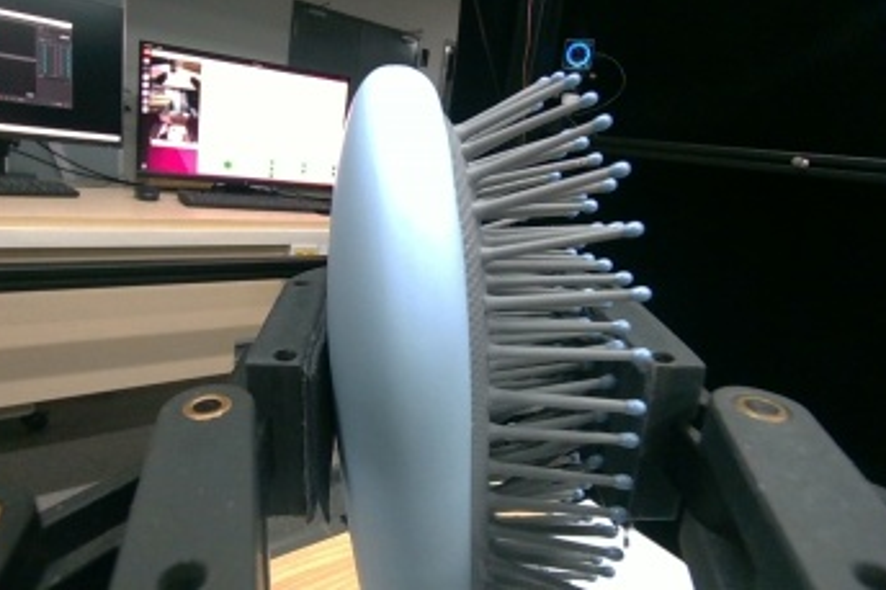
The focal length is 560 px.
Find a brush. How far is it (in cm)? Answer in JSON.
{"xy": [439, 490], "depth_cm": 7.1}
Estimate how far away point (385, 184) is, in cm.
7.5
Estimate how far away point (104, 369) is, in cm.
128.7
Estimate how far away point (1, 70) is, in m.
1.32
